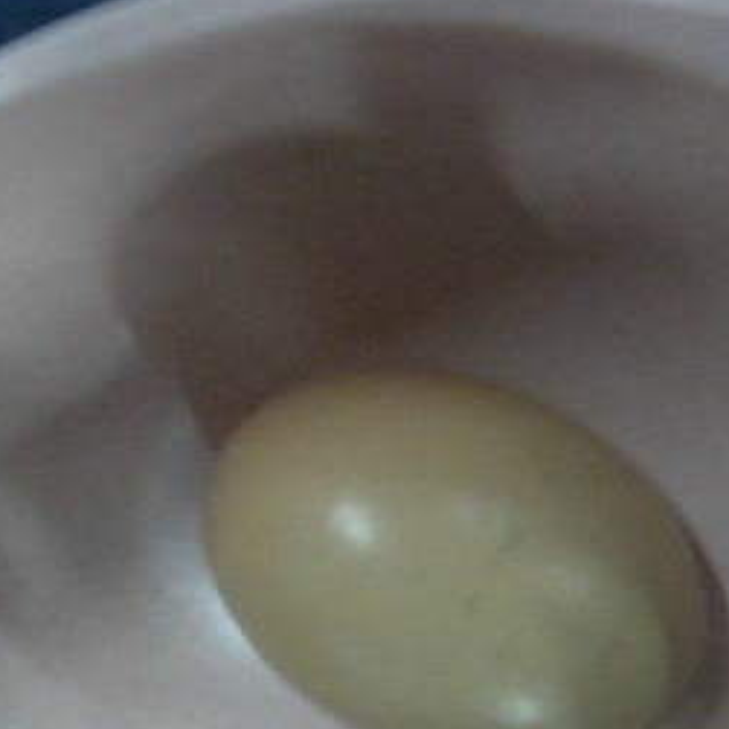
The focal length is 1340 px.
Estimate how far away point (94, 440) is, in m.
0.163
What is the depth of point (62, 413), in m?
0.161
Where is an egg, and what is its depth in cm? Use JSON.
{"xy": [434, 550], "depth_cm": 13.8}
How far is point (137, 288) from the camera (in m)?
0.153
